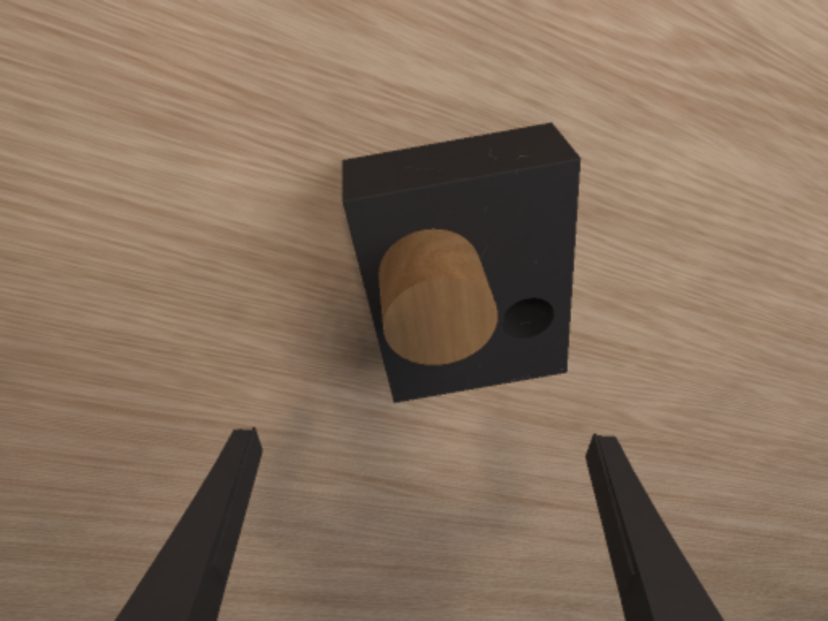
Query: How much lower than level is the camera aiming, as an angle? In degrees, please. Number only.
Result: 50
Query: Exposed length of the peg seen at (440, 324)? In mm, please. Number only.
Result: 28
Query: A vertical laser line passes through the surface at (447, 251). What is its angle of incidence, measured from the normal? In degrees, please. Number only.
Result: 90
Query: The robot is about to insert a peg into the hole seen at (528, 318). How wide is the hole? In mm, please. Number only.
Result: 22
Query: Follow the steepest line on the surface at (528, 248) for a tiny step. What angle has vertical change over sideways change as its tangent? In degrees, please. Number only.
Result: 0
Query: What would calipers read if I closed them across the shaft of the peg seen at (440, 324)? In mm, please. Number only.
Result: 38
